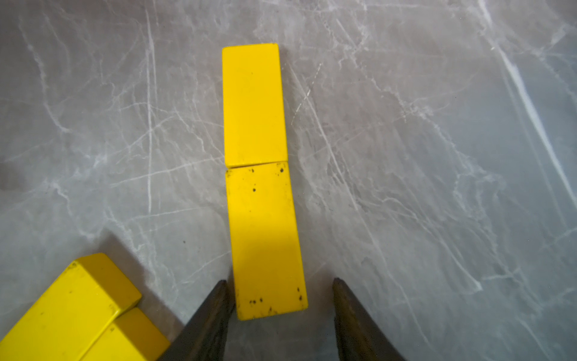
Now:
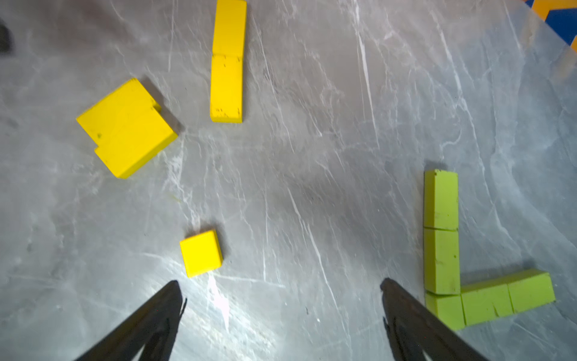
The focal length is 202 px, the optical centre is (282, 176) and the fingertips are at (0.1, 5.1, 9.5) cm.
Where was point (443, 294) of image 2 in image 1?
out of view
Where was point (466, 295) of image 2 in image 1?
out of view
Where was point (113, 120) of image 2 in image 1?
out of view
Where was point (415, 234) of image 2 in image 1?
out of view
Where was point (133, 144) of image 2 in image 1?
out of view
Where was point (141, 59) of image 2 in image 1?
[99, 198]
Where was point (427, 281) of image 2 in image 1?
out of view
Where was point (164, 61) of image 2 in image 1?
[140, 192]
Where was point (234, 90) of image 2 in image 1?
[282, 249]
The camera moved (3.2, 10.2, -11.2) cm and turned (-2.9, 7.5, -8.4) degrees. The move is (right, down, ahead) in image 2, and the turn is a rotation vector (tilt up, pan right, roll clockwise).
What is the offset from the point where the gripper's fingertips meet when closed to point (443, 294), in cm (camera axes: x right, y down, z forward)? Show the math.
Match in image 1: out of view, so can't triangulate
Depth: about 20.7 cm
Right of the camera: about 16.5 cm
Down from the camera: about 11.3 cm
Offset = (right, down, depth) - fingertips = (16.5, 11.3, 20.7) - (0.1, 5.1, 9.5) = (16.4, 6.2, 11.2) cm
If I closed now, would that point be between the fingertips? no
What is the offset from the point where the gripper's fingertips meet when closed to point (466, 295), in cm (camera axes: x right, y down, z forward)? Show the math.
Match in image 1: out of view, so can't triangulate
Depth: about 21.1 cm
Right of the camera: about 19.3 cm
Down from the camera: about 11.6 cm
Offset = (right, down, depth) - fingertips = (19.3, 11.6, 21.1) - (0.1, 5.1, 9.5) = (19.2, 6.5, 11.6) cm
If I closed now, would that point be between the fingertips? no
